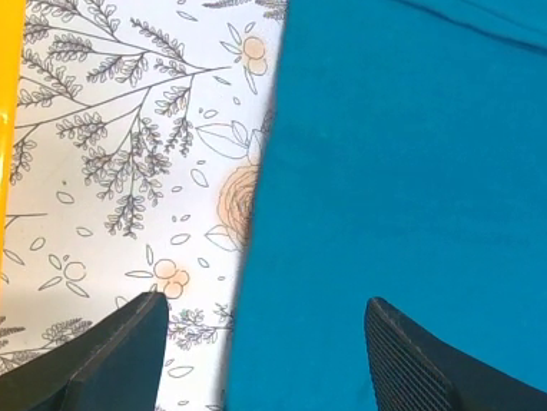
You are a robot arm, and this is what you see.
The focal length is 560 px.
| pixel [375, 176] depth from viewpoint | 28.7 centimeters |
| pixel [433, 3] z distance from camera | 30.1 centimeters |
| straight-line distance pixel [433, 3] to pixel [388, 175] | 9.4 centimeters |
| dist pixel [211, 265] to pixel [96, 136] | 7.2 centimeters |
| relative depth pixel [543, 12] wrt pixel [281, 89] | 7.6 centimeters |
| pixel [96, 136] distance to camera | 22.6 centimeters |
| sensor-to-pixel [211, 265] distance | 24.7 centimeters |
